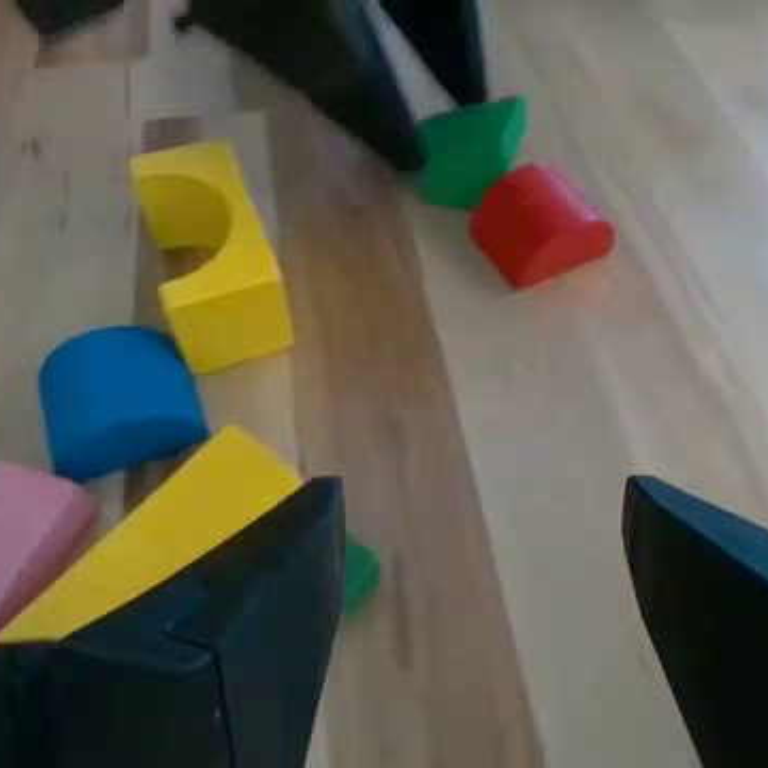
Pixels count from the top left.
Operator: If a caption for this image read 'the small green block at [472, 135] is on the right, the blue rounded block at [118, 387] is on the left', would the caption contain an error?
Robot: no
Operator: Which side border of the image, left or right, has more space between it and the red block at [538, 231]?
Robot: left
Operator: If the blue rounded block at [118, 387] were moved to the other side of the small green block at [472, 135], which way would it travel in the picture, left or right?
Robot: right
